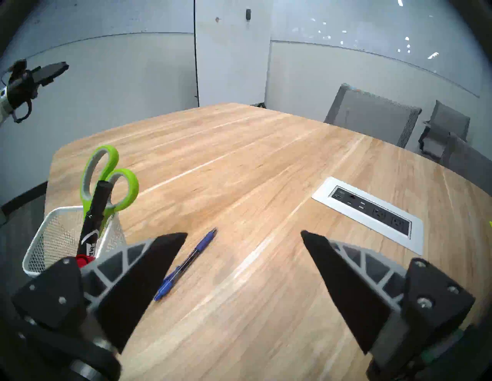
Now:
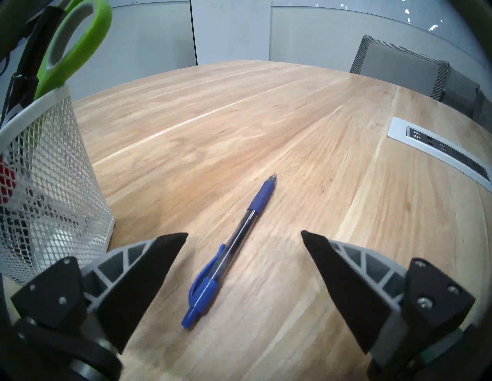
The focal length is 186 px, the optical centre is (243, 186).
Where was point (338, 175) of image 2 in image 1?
[256, 229]
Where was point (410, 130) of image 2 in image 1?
[337, 190]
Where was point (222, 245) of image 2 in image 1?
[178, 266]
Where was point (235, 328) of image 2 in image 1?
[176, 303]
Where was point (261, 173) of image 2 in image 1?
[211, 224]
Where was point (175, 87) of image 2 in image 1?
[171, 137]
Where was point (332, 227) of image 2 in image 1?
[238, 261]
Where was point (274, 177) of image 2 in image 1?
[214, 230]
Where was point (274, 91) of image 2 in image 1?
[244, 149]
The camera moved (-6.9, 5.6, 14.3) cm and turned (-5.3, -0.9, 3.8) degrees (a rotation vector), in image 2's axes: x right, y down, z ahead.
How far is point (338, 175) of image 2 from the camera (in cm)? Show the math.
In image 1: (256, 229)
Lens distortion: small
Without the rotation = (256, 229) rotated by (5.3, 0.9, -3.8) degrees = (261, 210)
Shift in x = 261 − 338 = -77 px
Pixels from centre = 261 − 243 = 18 px
Depth = (focal length × move right − pixels from centre × move ahead) ÷ shift = (186 × (-6.9) − 18 × 14.3) ÷ (-77) = (-1283.4 − 257.4) ÷ (-77) = -1540.8 ÷ (-77) = 20.0 cm
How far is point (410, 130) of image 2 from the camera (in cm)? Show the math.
In image 1: (337, 190)
Lens distortion: too large to triangulate
Estimated depth ≈ 29.1 cm
